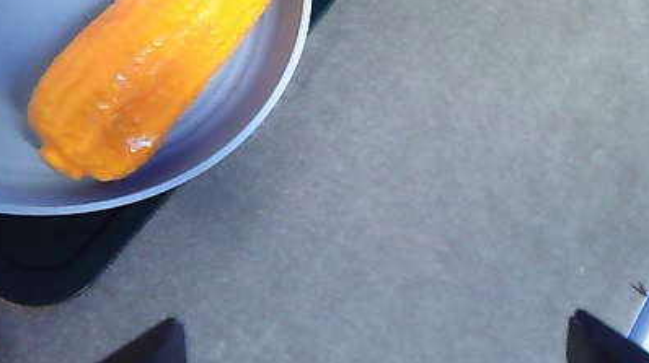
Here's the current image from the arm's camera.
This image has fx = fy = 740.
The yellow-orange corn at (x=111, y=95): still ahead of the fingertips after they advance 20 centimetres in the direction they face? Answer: No.
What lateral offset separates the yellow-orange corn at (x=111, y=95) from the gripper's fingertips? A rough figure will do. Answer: 10 centimetres to the left.
